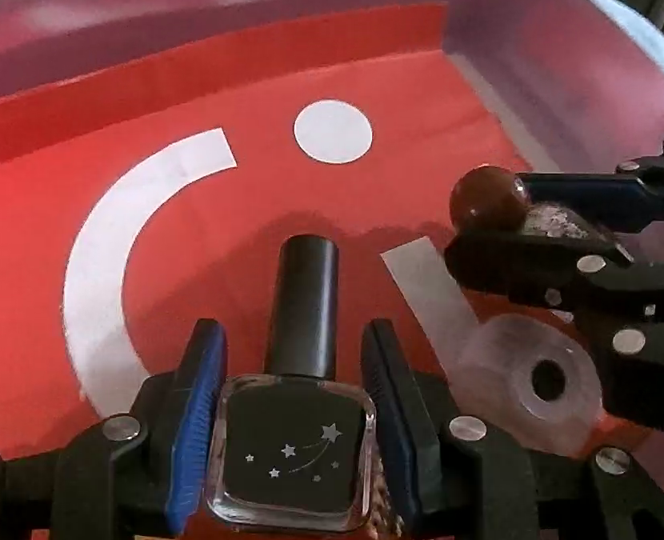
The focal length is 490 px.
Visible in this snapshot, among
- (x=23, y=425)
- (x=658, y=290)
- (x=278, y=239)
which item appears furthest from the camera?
(x=278, y=239)

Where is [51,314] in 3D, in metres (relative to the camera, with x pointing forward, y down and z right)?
(0.141, 0.017, -0.090)

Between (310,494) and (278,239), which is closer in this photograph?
(310,494)

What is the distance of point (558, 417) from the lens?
131mm

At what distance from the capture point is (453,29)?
0.24m

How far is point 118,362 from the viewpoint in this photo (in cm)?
14.0

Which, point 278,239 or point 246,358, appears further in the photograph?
point 278,239

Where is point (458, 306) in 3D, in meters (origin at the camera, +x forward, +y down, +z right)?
(0.171, 0.013, 0.045)

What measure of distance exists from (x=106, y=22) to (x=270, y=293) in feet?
0.37

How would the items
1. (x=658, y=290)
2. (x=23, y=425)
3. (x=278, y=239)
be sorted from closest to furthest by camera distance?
(x=658, y=290), (x=23, y=425), (x=278, y=239)

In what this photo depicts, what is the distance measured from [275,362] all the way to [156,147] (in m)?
0.11

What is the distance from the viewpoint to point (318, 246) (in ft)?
0.41

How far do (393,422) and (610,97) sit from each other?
182mm

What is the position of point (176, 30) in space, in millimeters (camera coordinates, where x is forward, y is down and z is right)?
(163, -89, -58)

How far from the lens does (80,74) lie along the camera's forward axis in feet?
0.52

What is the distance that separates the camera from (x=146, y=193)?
167mm

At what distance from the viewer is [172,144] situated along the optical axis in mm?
177

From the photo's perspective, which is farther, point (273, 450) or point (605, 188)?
point (605, 188)

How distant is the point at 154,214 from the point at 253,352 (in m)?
0.06

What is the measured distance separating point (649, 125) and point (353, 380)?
16.1 cm

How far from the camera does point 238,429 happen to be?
0.316 ft

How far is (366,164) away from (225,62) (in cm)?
6.9

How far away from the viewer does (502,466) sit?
2.81 inches
